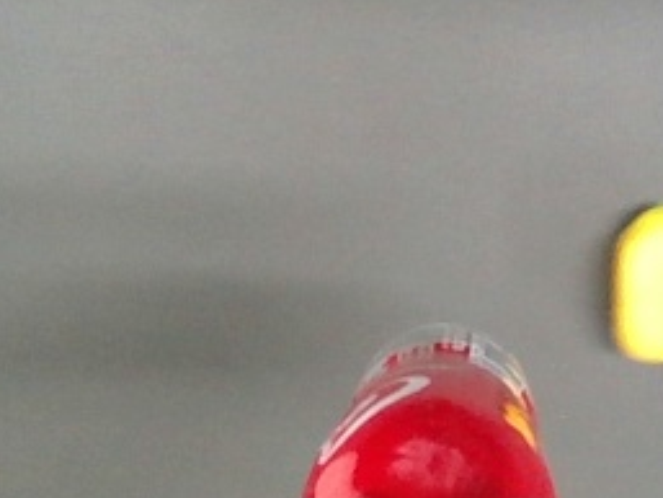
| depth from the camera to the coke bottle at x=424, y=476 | 17 centimeters |
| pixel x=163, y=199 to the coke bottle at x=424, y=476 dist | 44 centimeters |
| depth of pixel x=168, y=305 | 60 centimeters |
